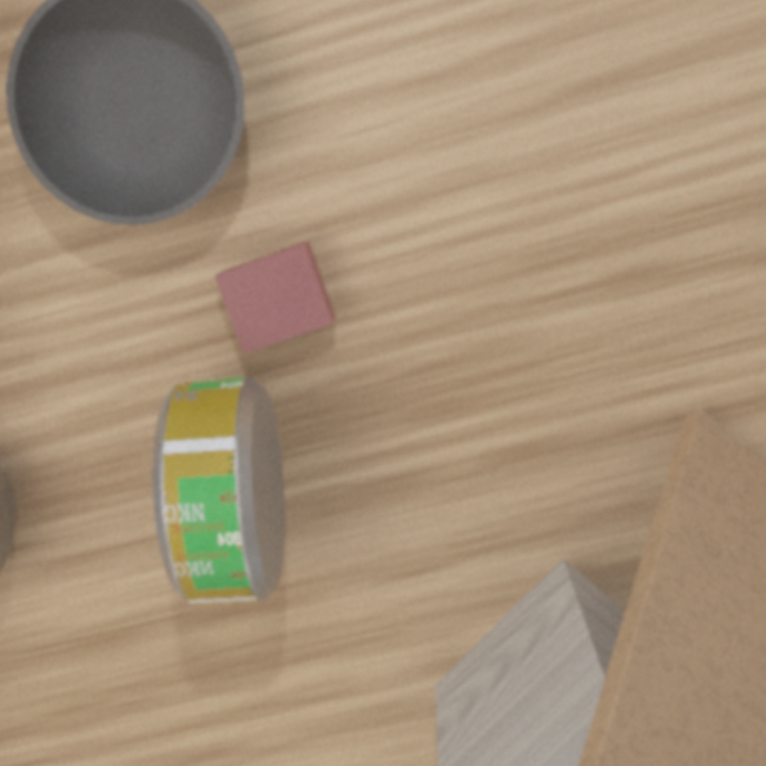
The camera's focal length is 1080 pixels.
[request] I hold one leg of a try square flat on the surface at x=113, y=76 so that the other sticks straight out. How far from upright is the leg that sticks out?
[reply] 0°
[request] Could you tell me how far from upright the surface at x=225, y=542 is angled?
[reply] 83°
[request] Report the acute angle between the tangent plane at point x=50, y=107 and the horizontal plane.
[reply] 50°
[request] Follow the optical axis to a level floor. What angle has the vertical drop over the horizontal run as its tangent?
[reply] 77°
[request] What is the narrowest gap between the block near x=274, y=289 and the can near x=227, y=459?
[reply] 0.4 inches
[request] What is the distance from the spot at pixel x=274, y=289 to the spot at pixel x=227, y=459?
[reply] 3.1 inches
